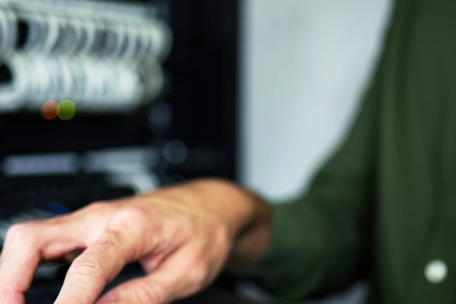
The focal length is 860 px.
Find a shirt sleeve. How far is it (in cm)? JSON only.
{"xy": [324, 222], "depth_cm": 62.1}
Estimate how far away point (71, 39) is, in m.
0.628
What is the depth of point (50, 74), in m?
0.615
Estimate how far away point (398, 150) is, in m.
0.597
